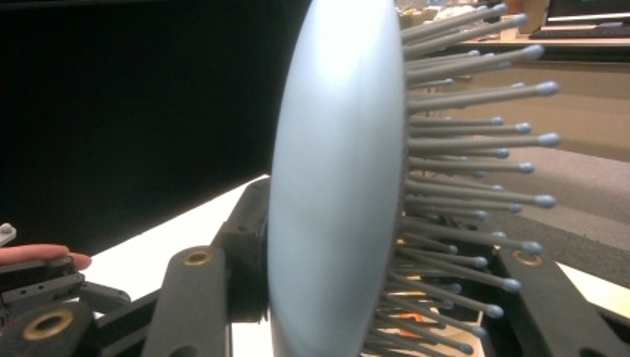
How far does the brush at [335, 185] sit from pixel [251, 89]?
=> About 1261mm.
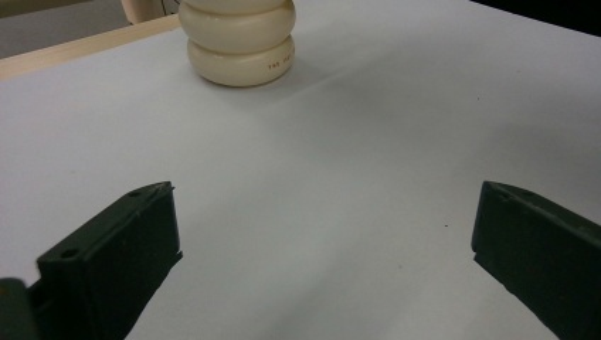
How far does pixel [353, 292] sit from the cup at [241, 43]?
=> About 205mm.
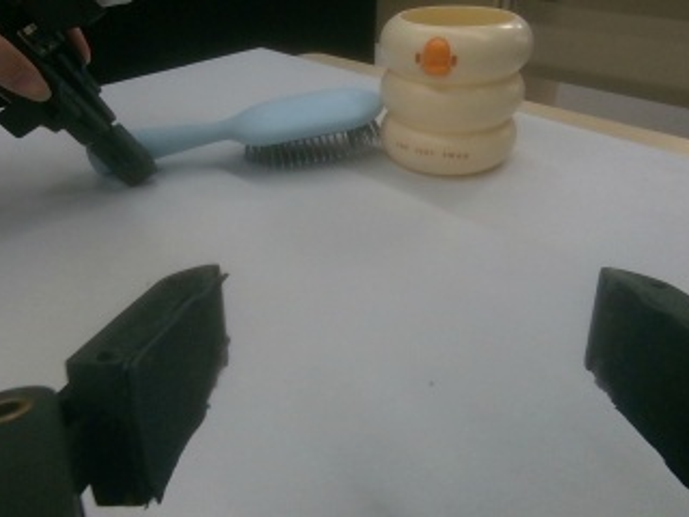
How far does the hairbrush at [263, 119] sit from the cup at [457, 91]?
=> About 141mm.
